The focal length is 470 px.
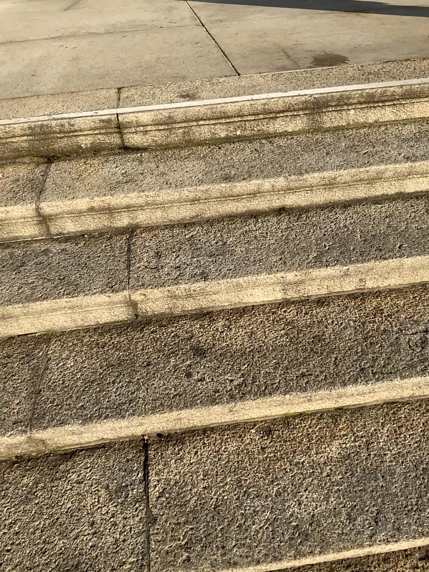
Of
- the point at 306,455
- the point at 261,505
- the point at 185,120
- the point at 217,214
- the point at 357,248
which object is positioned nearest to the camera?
the point at 261,505

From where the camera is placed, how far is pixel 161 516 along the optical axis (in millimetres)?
1059

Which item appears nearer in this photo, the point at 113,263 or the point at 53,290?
the point at 53,290

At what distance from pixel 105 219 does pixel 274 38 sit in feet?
5.22

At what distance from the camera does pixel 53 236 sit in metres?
1.53

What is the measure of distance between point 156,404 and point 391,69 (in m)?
1.59

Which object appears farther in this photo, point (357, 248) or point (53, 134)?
point (53, 134)

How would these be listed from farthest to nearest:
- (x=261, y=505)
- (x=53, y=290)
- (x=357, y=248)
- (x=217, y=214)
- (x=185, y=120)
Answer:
1. (x=185, y=120)
2. (x=217, y=214)
3. (x=357, y=248)
4. (x=53, y=290)
5. (x=261, y=505)

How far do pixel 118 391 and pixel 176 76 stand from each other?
1.40m

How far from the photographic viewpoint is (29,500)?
1.11m

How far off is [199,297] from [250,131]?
69 cm

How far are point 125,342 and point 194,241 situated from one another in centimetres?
37

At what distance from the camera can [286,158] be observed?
1598 millimetres

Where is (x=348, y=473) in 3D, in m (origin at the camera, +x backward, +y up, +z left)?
(-1.12, -0.46, -0.32)

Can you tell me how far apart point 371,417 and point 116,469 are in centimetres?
66

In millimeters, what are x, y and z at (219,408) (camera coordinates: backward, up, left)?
(-1141, -311, -13)

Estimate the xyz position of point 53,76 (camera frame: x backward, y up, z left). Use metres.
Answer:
(-2.11, 0.91, 0.71)

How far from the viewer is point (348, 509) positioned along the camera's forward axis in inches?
41.2

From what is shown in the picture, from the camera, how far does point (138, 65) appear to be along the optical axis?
2.19 meters

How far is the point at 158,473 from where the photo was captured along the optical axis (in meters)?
1.14

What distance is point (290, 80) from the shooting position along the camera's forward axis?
5.99 ft

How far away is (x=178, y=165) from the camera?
1.58 m

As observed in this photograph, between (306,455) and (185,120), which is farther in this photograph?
(185,120)
